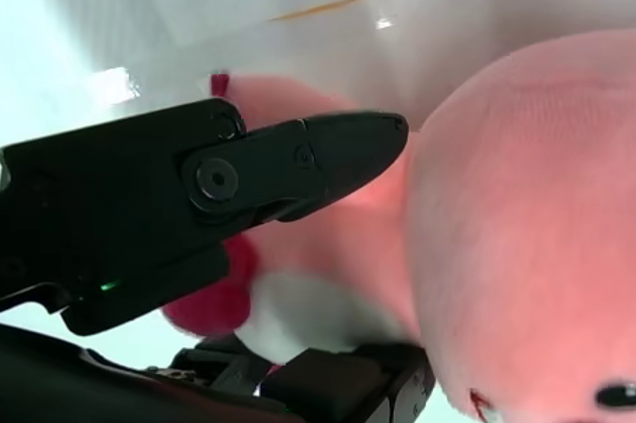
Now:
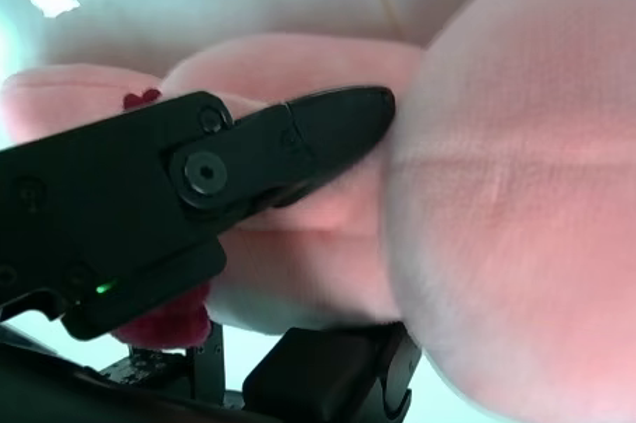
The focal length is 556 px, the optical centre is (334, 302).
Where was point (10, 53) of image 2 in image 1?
hidden
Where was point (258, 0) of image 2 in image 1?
hidden
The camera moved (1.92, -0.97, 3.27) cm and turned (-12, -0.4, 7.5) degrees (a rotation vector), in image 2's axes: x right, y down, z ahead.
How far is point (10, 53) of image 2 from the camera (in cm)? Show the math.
Same point in image 1: hidden, so can't triangulate
Depth by eye ≈ 18.8 cm
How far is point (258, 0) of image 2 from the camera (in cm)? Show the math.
Same point in image 1: hidden, so can't triangulate
Depth by eye ≈ 15.4 cm
